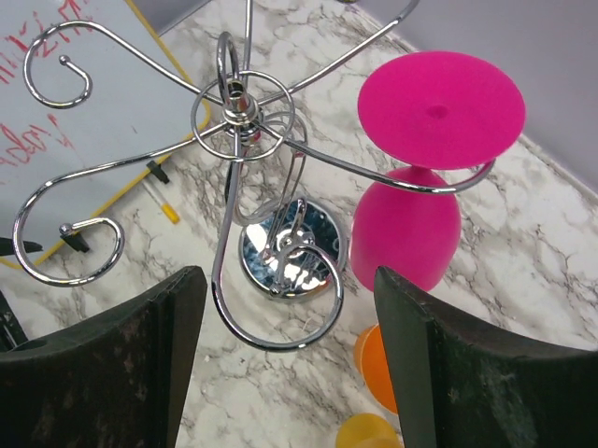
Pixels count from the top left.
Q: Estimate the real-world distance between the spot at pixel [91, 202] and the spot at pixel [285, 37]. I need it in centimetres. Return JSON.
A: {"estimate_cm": 40.5}
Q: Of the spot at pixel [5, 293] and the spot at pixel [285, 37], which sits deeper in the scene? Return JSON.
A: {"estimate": "spot at pixel [285, 37]"}
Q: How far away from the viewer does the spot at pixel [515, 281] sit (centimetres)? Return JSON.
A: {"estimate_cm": 47.2}
